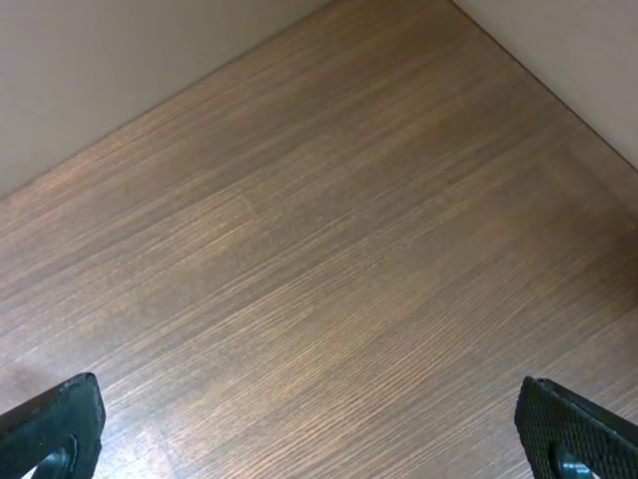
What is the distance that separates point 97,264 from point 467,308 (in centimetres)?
34.7

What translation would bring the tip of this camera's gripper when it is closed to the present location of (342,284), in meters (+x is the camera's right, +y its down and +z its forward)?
(0.021, 0.005, 0.292)

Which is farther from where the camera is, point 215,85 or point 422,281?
point 215,85

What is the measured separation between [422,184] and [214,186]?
20.4cm

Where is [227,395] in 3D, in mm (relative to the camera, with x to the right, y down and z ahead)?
(-77, 132, 365)

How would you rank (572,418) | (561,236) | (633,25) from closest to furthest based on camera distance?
(572,418)
(633,25)
(561,236)

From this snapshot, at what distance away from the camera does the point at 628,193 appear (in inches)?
15.32

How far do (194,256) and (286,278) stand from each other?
9.2 centimetres

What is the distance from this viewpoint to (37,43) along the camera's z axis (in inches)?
13.69

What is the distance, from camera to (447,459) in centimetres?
33.3

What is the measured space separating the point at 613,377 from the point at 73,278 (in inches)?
19.01

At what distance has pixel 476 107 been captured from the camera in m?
0.43

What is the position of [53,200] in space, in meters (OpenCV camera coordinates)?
(-0.275, -0.041, 0.446)

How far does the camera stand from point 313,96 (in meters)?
0.46

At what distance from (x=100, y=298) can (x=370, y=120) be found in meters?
0.32

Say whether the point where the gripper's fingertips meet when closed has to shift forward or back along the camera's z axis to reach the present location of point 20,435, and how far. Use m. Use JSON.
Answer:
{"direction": "back", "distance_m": 0.027}

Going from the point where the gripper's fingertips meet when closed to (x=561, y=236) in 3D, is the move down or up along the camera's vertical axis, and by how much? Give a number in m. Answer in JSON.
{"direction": "up", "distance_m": 0.038}

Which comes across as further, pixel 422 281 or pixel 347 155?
pixel 347 155

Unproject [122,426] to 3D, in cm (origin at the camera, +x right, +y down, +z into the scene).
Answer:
(-16.6, 15.8, 36.5)

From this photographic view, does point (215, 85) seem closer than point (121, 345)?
No

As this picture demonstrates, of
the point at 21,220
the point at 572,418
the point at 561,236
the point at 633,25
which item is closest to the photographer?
the point at 572,418

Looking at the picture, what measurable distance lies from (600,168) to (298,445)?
0.37 meters

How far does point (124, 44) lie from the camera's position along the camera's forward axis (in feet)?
1.29

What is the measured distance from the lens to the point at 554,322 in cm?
35.9

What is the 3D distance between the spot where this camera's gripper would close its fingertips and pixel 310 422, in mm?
281

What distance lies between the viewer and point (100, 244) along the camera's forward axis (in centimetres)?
42.4

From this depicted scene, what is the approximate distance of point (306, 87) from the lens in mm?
462
